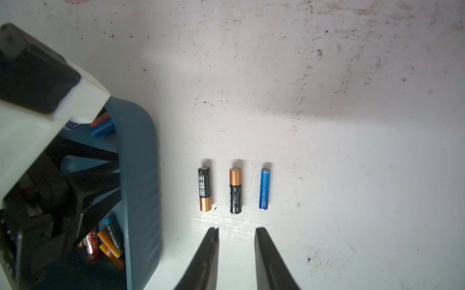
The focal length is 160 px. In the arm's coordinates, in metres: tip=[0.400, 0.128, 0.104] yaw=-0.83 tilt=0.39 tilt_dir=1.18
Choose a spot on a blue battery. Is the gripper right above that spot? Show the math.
Blue battery: at (265, 171)
Going straight down, the gripper lands at: (248, 181)
Gap right in the picture ≈ 0.020 m
Gap up in the picture ≈ 0.014 m
Picture right, in the arm's axes = (cos(yaw), sin(yaw)) = (cos(-0.83), sin(-0.83)) = (0.675, -0.738)
Picture up, in the arm's axes = (-sin(yaw), cos(yaw)) = (0.738, 0.675)
Move = gap right × picture right + gap up × picture up = 0.020 × (0.675, -0.738) + 0.014 × (0.738, 0.675) = (0.024, -0.005) m
Target = tip + move = (0.400, 0.128) + (0.024, -0.005) = (0.424, 0.123) m
Distance to move = √(0.024² + (-0.005)²) = 0.025 m
Lined up (within 0.02 m)? 0.025 ≥ 0.02, so no
